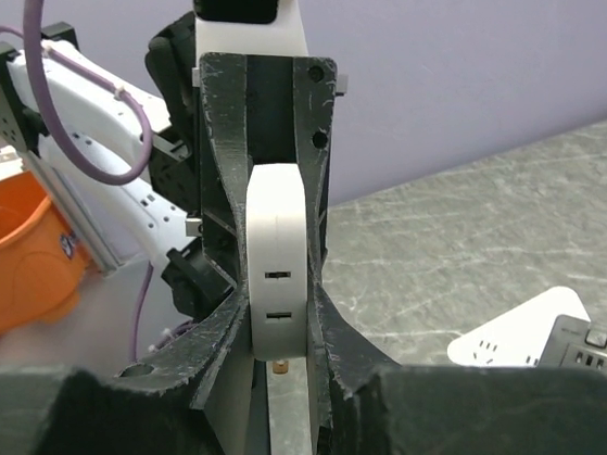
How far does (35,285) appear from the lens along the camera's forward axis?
66.6 centimetres

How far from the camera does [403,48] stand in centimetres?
69.5

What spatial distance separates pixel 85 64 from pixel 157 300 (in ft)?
1.28

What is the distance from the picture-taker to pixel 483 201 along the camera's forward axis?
2.139ft

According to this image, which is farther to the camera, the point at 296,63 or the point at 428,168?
the point at 428,168

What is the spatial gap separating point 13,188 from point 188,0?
1.895ft

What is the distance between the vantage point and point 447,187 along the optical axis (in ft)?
2.34

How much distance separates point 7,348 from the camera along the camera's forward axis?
2.258 ft

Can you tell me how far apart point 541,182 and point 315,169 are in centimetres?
57.6

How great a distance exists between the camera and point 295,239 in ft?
0.38

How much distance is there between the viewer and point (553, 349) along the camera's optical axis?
1.049ft

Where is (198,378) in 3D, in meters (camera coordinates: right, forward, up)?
(-0.018, 0.072, -0.026)

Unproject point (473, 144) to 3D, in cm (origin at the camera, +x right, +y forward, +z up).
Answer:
(31.5, 79.6, 15.2)

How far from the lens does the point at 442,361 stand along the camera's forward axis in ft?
1.45

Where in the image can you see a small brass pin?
(280, 364)

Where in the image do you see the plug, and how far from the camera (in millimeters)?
[279,241], 117 millimeters

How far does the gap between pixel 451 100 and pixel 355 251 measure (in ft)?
1.08

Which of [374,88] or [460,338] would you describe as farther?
[374,88]

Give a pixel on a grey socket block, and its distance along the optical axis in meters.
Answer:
(589, 355), 0.307 meters

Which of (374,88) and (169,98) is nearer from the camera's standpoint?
(169,98)
